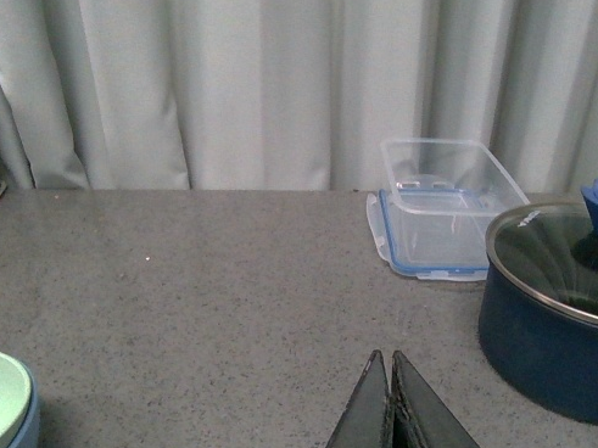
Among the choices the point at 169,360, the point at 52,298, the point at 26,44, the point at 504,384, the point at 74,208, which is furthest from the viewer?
the point at 74,208

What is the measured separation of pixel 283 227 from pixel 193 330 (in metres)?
0.207

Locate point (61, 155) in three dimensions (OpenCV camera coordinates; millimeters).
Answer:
(-320, -92, 683)

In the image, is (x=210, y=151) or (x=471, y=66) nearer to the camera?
(x=471, y=66)

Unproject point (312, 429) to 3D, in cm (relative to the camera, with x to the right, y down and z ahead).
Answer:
(0.9, 14.0, 32.3)

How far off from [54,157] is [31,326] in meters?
0.315

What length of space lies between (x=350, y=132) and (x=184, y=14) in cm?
24.8

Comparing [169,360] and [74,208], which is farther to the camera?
[74,208]

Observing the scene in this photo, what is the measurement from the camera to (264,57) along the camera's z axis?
1.974 feet

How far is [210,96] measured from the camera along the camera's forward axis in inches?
25.03

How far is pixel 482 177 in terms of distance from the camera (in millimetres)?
629

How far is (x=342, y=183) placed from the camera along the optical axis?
0.700 metres

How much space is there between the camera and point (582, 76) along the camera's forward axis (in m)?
0.606

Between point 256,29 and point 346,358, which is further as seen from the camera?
point 256,29

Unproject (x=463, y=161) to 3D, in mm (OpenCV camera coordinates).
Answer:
(228, -87, 664)

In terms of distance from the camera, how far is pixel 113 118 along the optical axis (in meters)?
0.651

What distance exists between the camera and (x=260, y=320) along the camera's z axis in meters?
0.432

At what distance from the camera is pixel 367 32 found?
0.599 m

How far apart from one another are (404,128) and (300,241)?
0.728ft

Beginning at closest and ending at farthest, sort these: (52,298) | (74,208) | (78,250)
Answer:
1. (52,298)
2. (78,250)
3. (74,208)

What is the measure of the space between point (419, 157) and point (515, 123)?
0.141 m

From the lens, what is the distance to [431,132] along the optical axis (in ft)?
2.214

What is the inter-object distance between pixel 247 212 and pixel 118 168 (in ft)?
0.662
